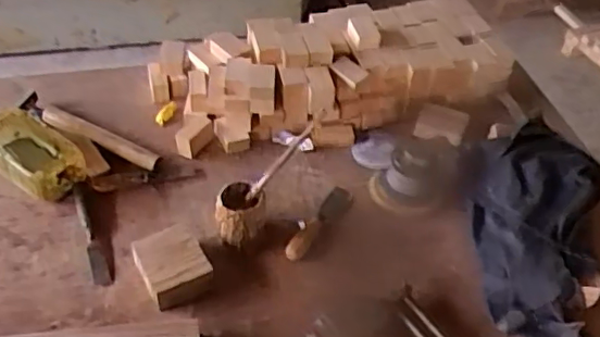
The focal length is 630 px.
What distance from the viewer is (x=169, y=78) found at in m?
1.099

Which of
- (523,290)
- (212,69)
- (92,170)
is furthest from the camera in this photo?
(212,69)

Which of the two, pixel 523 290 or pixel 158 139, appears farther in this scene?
pixel 158 139

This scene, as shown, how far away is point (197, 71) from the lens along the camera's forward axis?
3.560 feet

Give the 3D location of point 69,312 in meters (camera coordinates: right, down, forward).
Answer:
(-0.302, 0.188, 0.825)

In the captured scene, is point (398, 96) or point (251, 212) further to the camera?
point (398, 96)

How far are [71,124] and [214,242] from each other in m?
0.321

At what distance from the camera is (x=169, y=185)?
0.990 metres

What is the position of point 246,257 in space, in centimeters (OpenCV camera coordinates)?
(-7.8, 12.9, 92.0)

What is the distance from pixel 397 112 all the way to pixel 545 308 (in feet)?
1.392

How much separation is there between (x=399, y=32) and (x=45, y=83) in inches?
26.06

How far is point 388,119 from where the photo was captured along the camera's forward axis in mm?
1134

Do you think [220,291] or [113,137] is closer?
[220,291]

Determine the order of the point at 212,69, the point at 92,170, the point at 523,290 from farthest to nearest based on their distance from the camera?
the point at 212,69 → the point at 92,170 → the point at 523,290

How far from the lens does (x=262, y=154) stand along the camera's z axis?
1084mm

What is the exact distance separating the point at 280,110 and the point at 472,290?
0.416 meters

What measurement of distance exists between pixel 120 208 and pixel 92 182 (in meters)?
0.061

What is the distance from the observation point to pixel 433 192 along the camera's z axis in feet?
3.347

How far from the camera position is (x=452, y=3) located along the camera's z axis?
121.7 centimetres

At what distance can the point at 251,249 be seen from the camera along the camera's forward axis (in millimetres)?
930

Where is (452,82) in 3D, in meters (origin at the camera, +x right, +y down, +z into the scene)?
(0.282, -0.159, 1.166)

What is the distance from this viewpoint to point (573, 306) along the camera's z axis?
2.839ft

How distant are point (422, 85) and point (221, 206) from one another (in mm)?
491
